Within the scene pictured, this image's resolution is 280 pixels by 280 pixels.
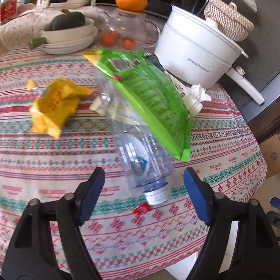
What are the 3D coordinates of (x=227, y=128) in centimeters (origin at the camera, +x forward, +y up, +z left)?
(29.6, 2.8, -23.2)

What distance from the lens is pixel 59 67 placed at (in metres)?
0.22

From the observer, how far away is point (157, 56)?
30.9 centimetres

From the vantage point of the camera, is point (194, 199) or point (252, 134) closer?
point (194, 199)

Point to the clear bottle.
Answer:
(141, 159)

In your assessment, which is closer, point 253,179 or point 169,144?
point 169,144

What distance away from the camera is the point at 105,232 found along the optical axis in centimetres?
13.2

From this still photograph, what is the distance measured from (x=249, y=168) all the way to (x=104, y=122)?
0.37 m

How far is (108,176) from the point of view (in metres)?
0.17

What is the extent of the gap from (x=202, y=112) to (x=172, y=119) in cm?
18.3

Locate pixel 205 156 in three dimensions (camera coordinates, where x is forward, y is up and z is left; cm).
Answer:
(23.4, -3.3, -12.8)

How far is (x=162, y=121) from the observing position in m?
0.14

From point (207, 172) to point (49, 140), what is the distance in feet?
0.89

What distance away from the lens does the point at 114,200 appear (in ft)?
0.51

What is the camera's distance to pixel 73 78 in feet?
0.72

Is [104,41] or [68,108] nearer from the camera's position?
[68,108]

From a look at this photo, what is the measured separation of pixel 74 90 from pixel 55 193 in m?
0.15

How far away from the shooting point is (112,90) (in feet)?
0.49
